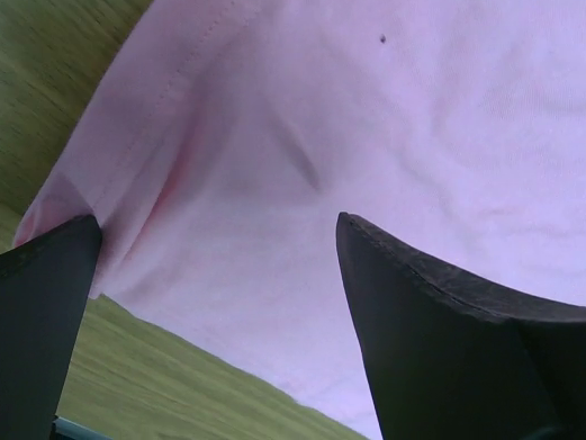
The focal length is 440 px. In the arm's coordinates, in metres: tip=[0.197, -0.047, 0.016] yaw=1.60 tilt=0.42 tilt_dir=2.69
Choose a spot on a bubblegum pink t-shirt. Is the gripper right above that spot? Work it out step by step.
Bubblegum pink t-shirt: at (377, 60)
Where the gripper would land: (211, 209)
Offset right in the image ≈ 0.054 m
Offset up in the image ≈ 0.050 m
Image right, in the arm's axes = (cos(yaw), sin(yaw)) = (cos(1.60), sin(1.60)) = (-0.029, 1.000)
Image up, in the arm's axes = (-sin(yaw), cos(yaw)) = (-1.000, -0.029)
Move = offset right * image right + offset up * image up = 0.054 * (-0.029, 1.000) + 0.050 * (-1.000, -0.029) = (-0.052, 0.053) m
New position = tip + move = (0.197, -0.047) + (-0.052, 0.053) = (0.145, 0.006) m
Length of the move = sqrt((-0.052)^2 + 0.053^2) = 0.074 m
Lined up (within 0.02 m)? 0.074 >= 0.02, so no
